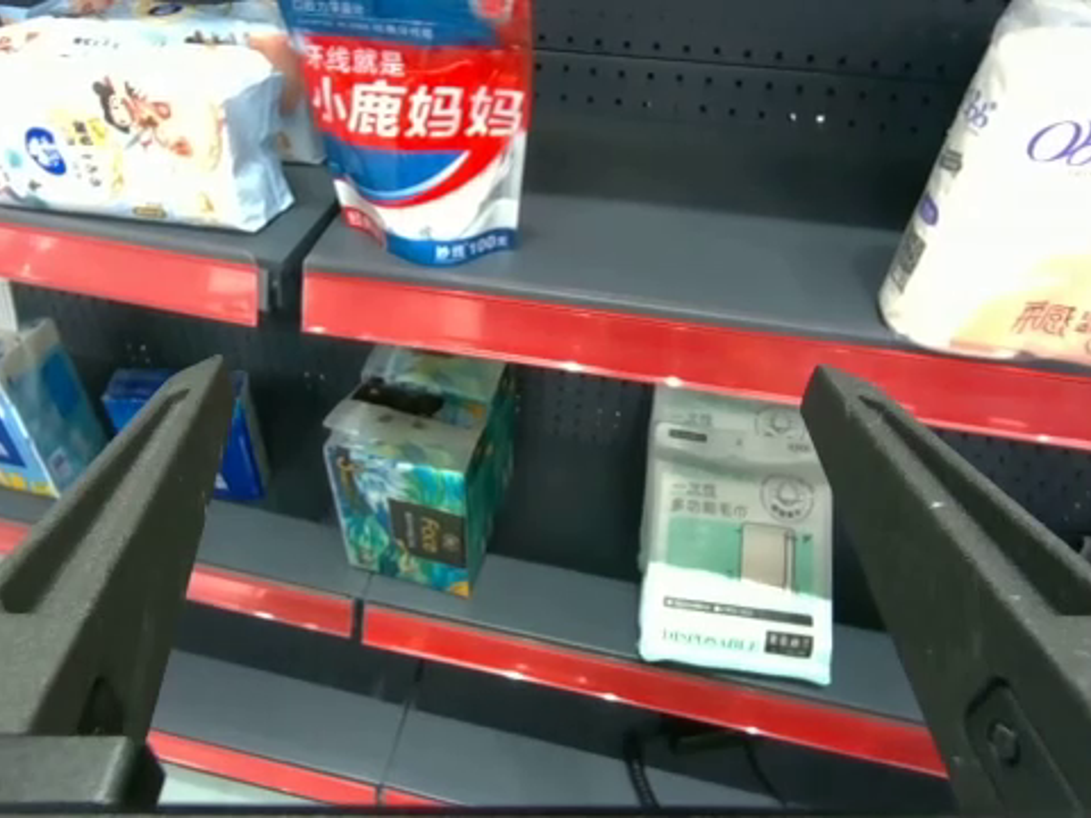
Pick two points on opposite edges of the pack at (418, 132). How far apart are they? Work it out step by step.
Real span ≈ 12.5 cm
Endpoints: (323, 132), (526, 132)
Apparent span = 526 − 323 = 203 px
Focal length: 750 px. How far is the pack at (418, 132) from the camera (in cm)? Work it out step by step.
Distance from the camera = focal length × real span ÷ apparent span = 750 × 12.5 ÷ 203 = 46.2 cm
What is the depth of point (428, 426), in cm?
65.5
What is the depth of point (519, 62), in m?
0.414
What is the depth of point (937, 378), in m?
0.428
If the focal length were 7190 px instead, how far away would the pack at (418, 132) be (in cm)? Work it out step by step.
Distance from the camera = focal length × real span ÷ apparent span = 7190 × 12.5 ÷ 203 = 442.7 cm
